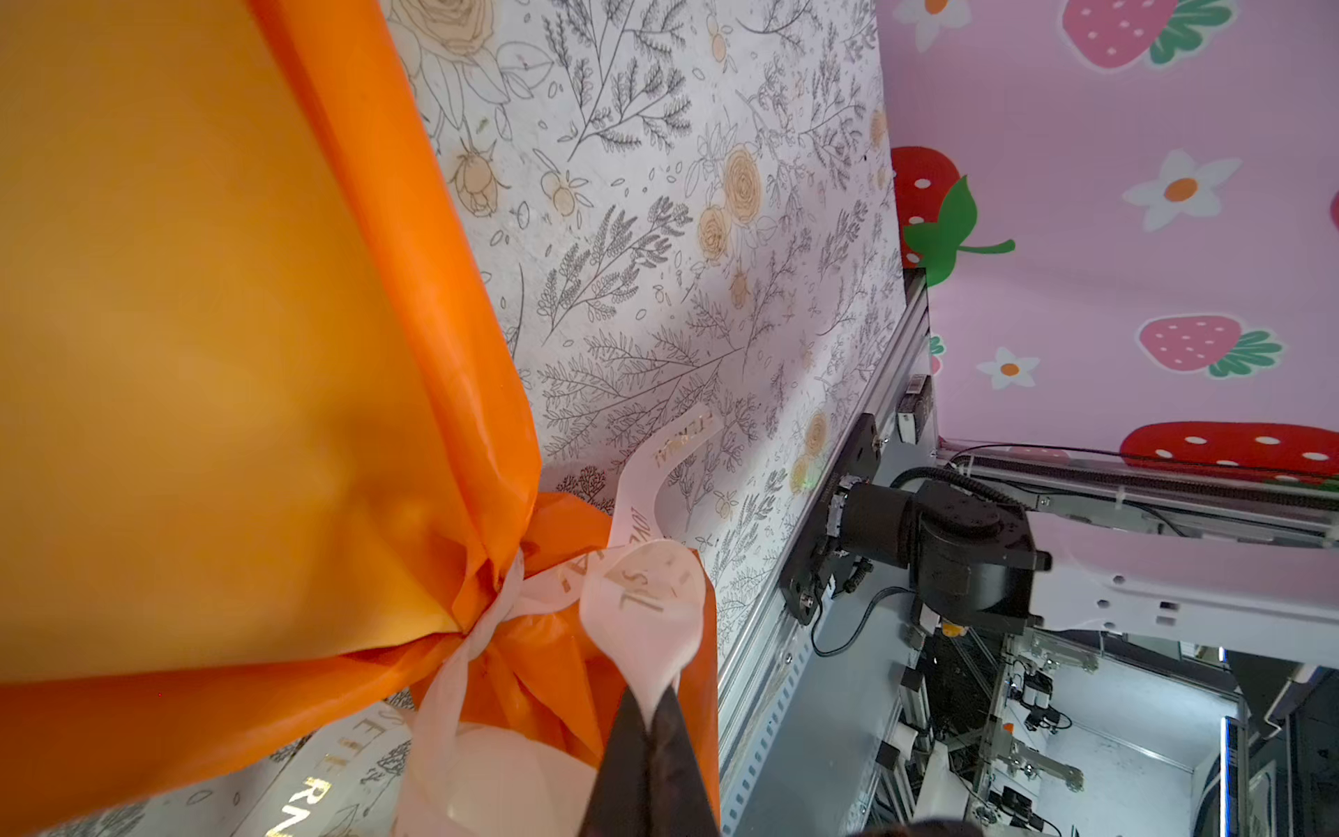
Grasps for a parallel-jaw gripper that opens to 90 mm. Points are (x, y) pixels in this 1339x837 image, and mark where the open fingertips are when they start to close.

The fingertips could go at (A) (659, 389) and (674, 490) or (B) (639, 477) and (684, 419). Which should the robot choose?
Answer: A

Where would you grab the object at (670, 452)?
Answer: [[658, 378], [681, 495]]

